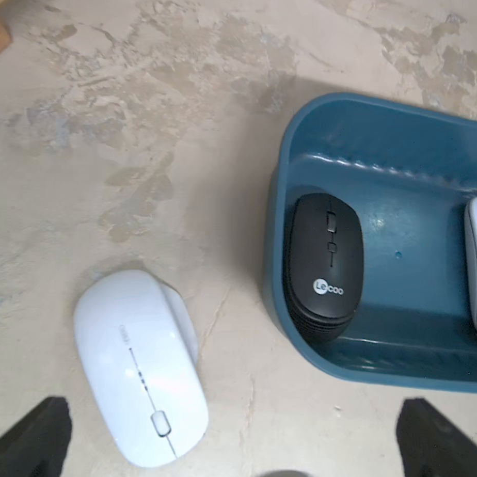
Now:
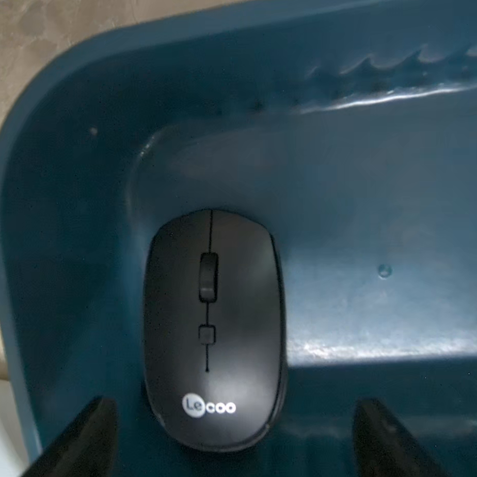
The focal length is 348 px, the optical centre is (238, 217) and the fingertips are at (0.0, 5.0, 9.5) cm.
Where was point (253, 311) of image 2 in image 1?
[351, 246]
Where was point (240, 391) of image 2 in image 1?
[344, 284]
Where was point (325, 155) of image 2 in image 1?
[377, 189]
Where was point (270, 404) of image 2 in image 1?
[355, 301]
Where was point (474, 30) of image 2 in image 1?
[445, 148]
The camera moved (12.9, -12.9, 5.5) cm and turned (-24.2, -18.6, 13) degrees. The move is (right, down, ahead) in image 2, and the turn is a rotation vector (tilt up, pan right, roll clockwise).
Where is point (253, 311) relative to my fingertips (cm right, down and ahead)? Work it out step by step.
Same point in image 1: (351, 246)
Lens distortion: small
With the camera's turn undone = (351, 246) rotated by (24.2, 18.6, -13) degrees = (499, 34)
Shift in y = 34 - 311 = -277 px
Pixels from centre = 34 - 217 = -183 px
Depth = (focal length * move down - pixels from centre * move ahead) / shift = (348 * (-12.9) - (-183) * 5.5) / (-277) = (-4489.2 - (-1006.5)) / (-277) = -3482.7 / (-277) = 12.6 cm
Right of the camera ≈ 0.6 cm
Down from the camera ≈ 3.2 cm
Offset = (right, down, depth) - fingertips = (0.6, 3.2, 12.6) - (0.0, 5.0, 9.5) = (0.6, -1.8, 3.1) cm
Between the fingers? no
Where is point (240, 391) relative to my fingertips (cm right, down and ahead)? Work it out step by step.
Same point in image 1: (344, 284)
Lens distortion: small
With the camera's turn undone = (344, 284) rotated by (24.2, 18.6, -13) degrees = (489, 87)
Shift in y = 87 - 391 = -304 px
Pixels from centre = 87 - 217 = -130 px
Depth = (focal length * move down - pixels from centre * move ahead) / shift = (348 * (-12.9) - (-130) * 5.5) / (-304) = (-4489.2 - (-715)) / (-304) = -3774.2 / (-304) = 12.4 cm
Right of the camera ≈ 0.1 cm
Down from the camera ≈ 5.8 cm
Offset = (right, down, depth) - fingertips = (0.1, 5.8, 12.4) - (0.0, 5.0, 9.5) = (0.1, 0.8, 2.9) cm
Between the fingers? no
